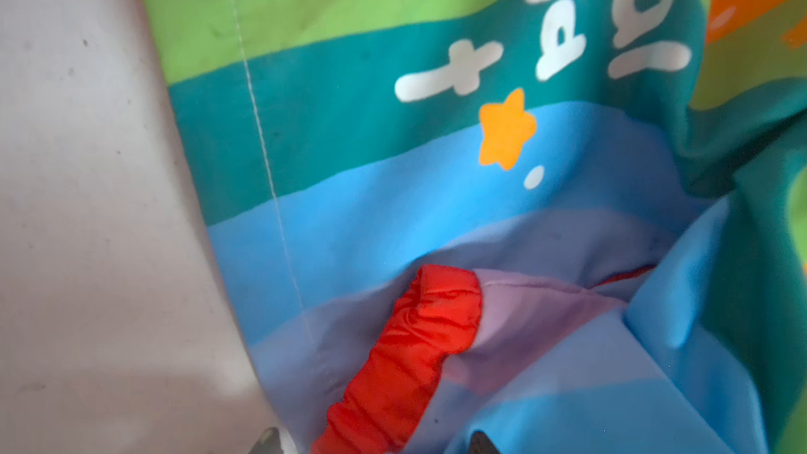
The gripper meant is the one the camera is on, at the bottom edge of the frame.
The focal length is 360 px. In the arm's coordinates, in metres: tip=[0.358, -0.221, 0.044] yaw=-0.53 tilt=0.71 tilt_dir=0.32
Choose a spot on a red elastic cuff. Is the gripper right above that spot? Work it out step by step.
Red elastic cuff: at (405, 355)
Going straight down, the gripper lands at: (348, 432)
Gap right in the image ~ 0.015 m
Gap up in the image ~ 0.020 m
Image right, in the arm's axes = (cos(yaw), sin(yaw)) = (cos(-0.53), sin(-0.53)) = (0.863, -0.506)
Image up, in the arm's axes = (-sin(yaw), cos(yaw)) = (0.506, 0.863)
Move = gap right * image right + gap up * image up = 0.015 * (0.863, -0.506) + 0.020 * (0.506, 0.863) = (0.023, 0.010) m
Target = tip + move = (0.358, -0.221) + (0.023, 0.010) = (0.381, -0.211) m
Distance to move = sqrt(0.023**2 + 0.010**2) = 0.025 m
Lined up (within 0.02 m)? 0.025 >= 0.02, so no
